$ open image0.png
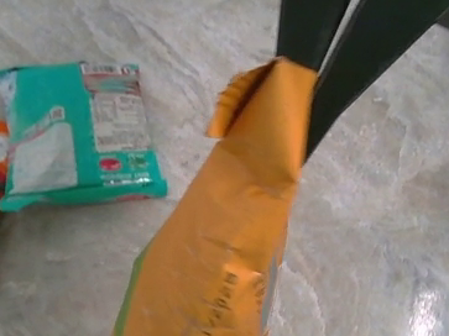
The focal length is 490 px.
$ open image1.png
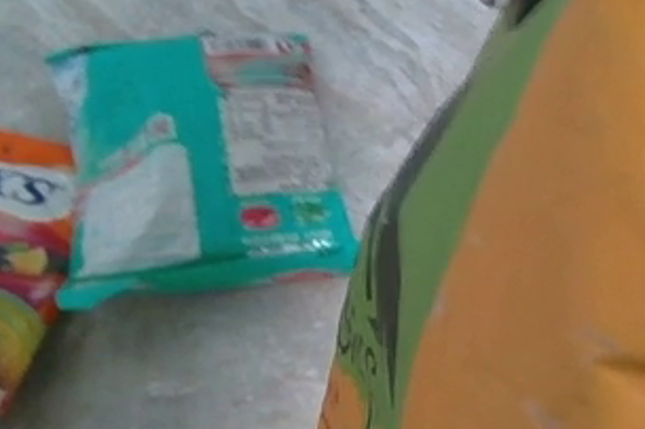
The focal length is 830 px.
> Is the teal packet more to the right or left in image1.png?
left
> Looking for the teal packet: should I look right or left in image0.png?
left
